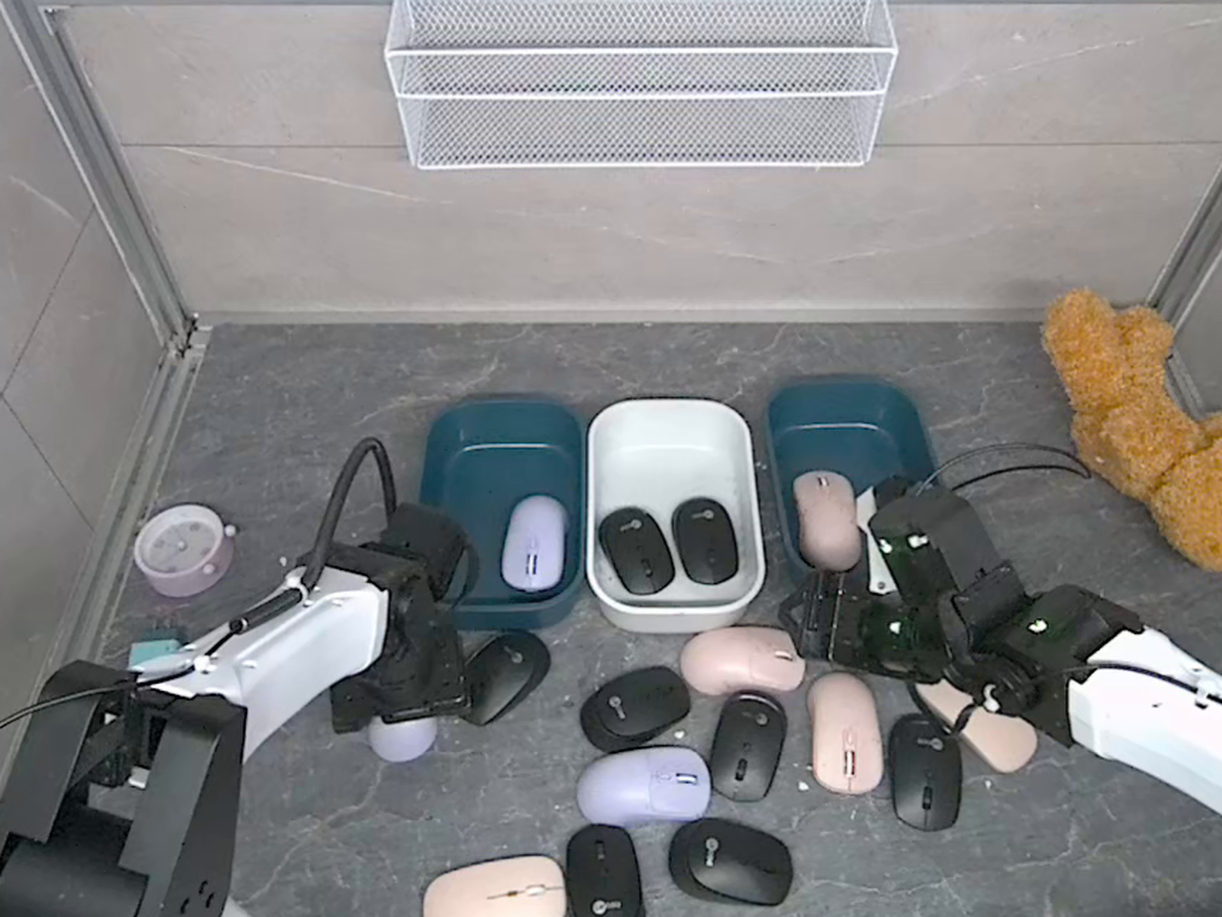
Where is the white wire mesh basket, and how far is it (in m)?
(472, 84), 0.903 m
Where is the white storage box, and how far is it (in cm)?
(677, 503), 104.7 cm
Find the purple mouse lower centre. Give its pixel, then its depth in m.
(650, 784), 0.847 m
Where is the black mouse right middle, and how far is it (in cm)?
(922, 749), 87.3 cm
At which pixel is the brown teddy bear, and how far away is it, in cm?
(1215, 494), 96.3 cm
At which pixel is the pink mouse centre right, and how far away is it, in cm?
(846, 731), 87.6 cm
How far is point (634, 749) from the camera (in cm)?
88.5
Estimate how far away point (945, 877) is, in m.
0.83
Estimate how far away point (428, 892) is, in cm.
82.2
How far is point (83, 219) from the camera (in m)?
1.08
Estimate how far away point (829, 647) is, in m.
0.74
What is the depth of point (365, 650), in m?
0.64
